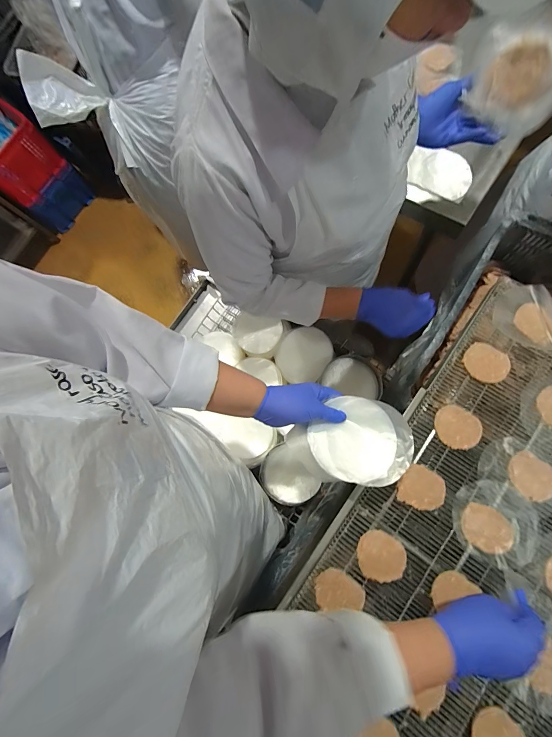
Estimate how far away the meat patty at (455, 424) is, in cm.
54.2
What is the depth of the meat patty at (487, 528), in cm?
49.6
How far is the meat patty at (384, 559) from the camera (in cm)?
50.7
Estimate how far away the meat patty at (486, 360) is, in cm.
56.4
